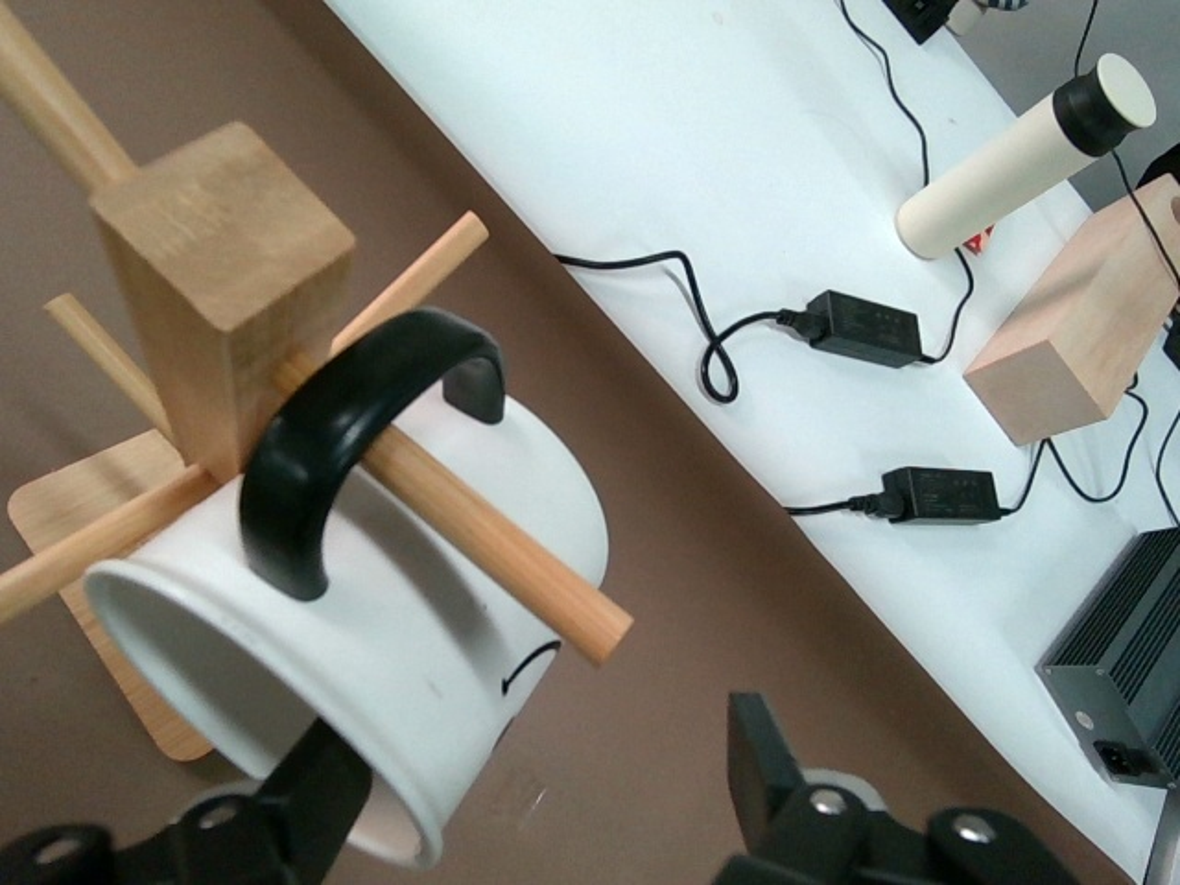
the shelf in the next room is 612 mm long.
### how wide the cream cylinder at pixel <1026, 155> is? Answer in mm.
approx. 63 mm

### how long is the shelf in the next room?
612 mm

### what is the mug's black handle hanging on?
a wooden peg of the rack

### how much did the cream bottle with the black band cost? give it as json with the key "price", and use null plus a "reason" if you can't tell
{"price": null, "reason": "the cost can't be told from the photo"}

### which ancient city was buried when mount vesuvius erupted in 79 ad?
pompeii was buried by the eruption, along with nearby towns like herculaneum.

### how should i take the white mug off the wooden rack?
hold the mug steady and slide its handle along the peg until it clears the end, without bumping the other pegs.

